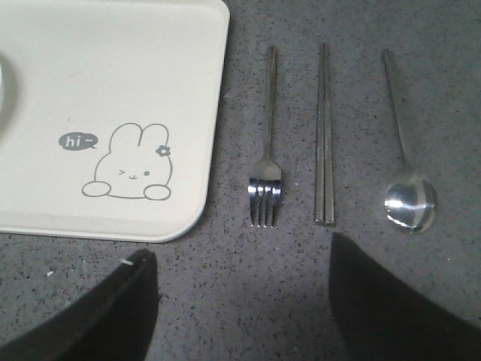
If you ran np.flipud on the photo, which side would the white plate at column 113, row 82 appear on, right or left? Left
Reading the photo right to left like a line of Arabic text, do you come to the white plate at column 113, row 82 after or before the photo's centre? After
